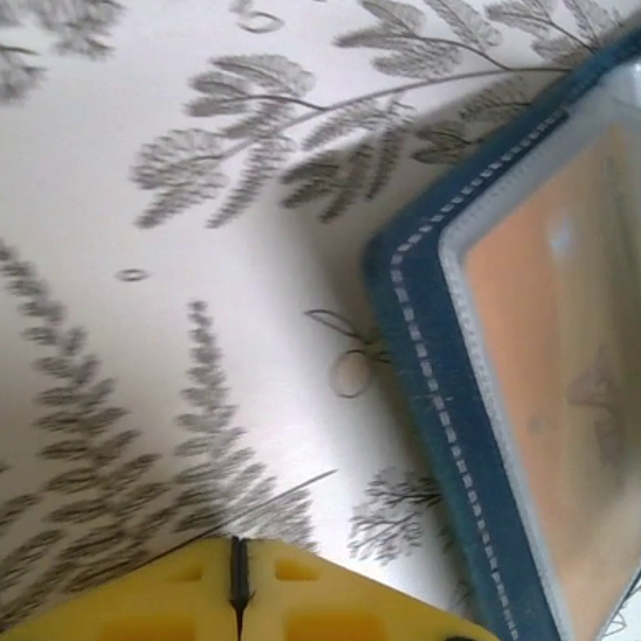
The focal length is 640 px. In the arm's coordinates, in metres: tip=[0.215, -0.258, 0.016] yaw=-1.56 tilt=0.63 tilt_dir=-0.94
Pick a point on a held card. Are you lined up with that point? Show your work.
Held card: pixel (559, 384)
Going straight down, the gripper lands at: (227, 561)
Offset right in the image ≈ 0.056 m
Offset up in the image ≈ 0.023 m
Image right, in the arm's axes = (cos(yaw), sin(yaw)) = (cos(-1.56), sin(-1.56)) = (0.011, -1.000)
Image up, in the arm's axes = (-sin(yaw), cos(yaw)) = (1.000, 0.011)
Move = offset right · image right + offset up · image up = 0.056 · (0.011, -1.000) + 0.023 · (1.000, 0.011) = (0.024, -0.056) m
Target = tip + move = (0.215, -0.258) + (0.024, -0.056) = (0.239, -0.314) m
Length of the move = √(0.024² + (-0.056)²) = 0.061 m
Lined up (within 0.02 m)? 0.061 ≥ 0.02, so no
